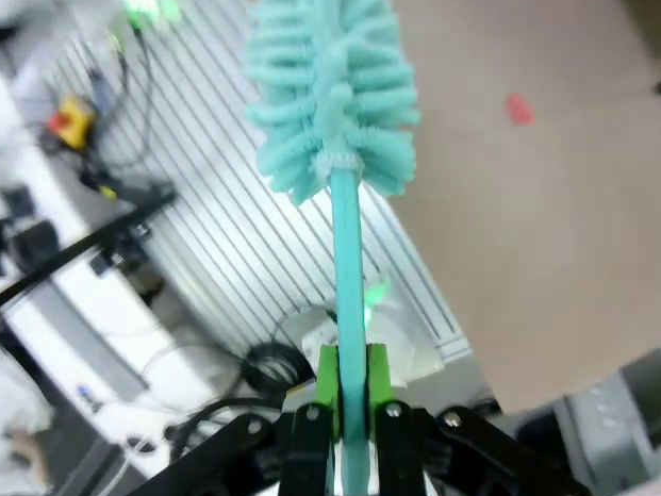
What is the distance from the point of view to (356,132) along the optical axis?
12.2cm

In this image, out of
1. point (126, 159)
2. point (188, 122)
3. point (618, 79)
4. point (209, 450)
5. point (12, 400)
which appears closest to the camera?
point (209, 450)

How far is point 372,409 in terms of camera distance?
10.8 cm

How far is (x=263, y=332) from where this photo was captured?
75.6 cm

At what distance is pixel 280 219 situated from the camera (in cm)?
65.3

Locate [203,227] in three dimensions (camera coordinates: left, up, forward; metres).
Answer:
(0.236, 0.039, 0.689)

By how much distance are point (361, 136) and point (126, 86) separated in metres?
0.672

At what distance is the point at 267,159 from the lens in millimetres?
136

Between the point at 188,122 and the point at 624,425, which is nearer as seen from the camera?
the point at 188,122

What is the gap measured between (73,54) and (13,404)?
3.826 feet

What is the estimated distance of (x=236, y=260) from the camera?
70.2 cm

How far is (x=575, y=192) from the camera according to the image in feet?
1.329

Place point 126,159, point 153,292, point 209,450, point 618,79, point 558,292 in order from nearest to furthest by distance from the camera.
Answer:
point 209,450 → point 618,79 → point 558,292 → point 126,159 → point 153,292

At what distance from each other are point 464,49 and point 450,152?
12.4 centimetres

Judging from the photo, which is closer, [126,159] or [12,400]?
[126,159]

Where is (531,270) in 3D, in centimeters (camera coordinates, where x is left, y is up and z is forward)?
(-26.5, -2.9, 45.6)

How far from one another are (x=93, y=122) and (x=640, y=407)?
2501 mm

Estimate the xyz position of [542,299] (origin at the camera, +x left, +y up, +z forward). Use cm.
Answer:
(-29.1, -7.0, 46.8)

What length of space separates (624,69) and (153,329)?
0.868 metres

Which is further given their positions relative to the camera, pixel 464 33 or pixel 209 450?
pixel 464 33

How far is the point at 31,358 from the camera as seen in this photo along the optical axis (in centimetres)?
98.1

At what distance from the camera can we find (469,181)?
432 mm
